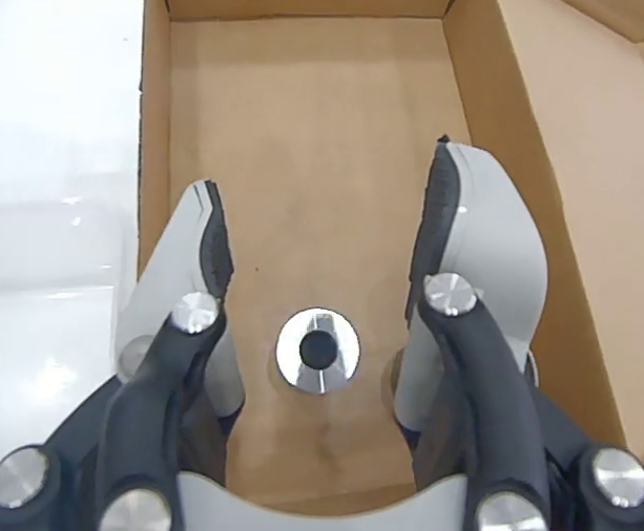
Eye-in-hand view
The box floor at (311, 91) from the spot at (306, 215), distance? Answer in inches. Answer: 4 inches
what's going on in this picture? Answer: a two-fingered gripper is open above a shiny round object with a dark centre, which sits inside an open cardboard box.
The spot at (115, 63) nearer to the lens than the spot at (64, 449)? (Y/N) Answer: N
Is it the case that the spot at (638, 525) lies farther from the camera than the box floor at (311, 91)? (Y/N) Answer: N
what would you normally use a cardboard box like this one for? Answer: it's normally used for storing or shipping things.
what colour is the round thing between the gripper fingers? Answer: it's shiny silver with a black centre.
